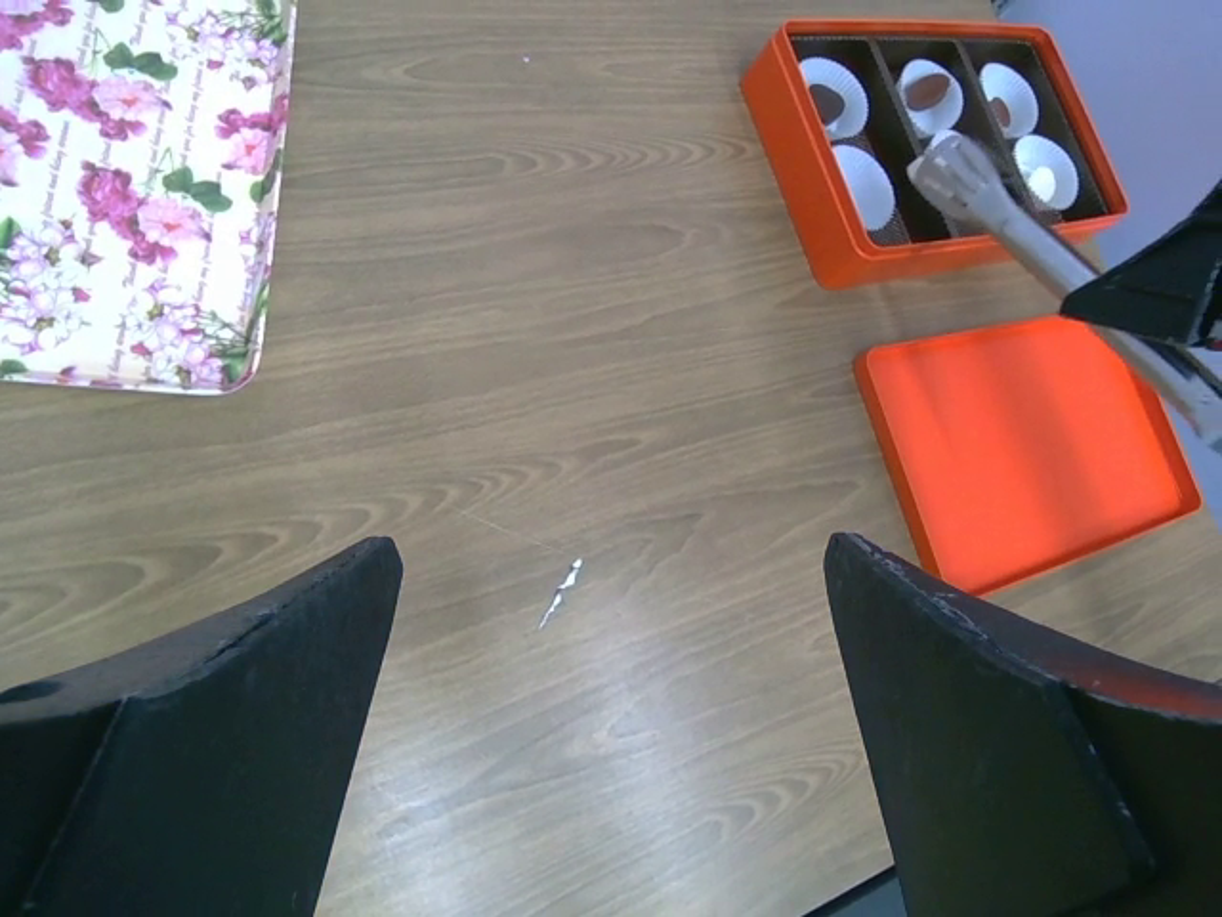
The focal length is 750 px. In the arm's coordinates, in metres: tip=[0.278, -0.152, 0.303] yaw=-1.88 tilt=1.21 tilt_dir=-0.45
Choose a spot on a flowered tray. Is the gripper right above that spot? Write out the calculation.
Flowered tray: at (142, 106)
Spot straight below the gripper: (434, 648)
Gap right in the image ≈ -0.186 m
Gap up in the image ≈ 0.299 m
Image right, in the arm's axes = (cos(yaw), sin(yaw)) = (cos(-1.88), sin(-1.88)) = (-0.304, -0.953)
Image up, in the arm's axes = (-sin(yaw), cos(yaw)) = (0.953, -0.304)
Move = gap right × image right + gap up × image up = -0.186 × (-0.304, -0.953) + 0.299 × (0.953, -0.304) = (0.341, 0.086) m
Goal = tip + move = (0.278, -0.152) + (0.341, 0.086) = (0.619, -0.066) m
Length of the move = √(0.341² + 0.086²) = 0.352 m
Lined up (within 0.02 m)? 0.352 ≥ 0.02, so no
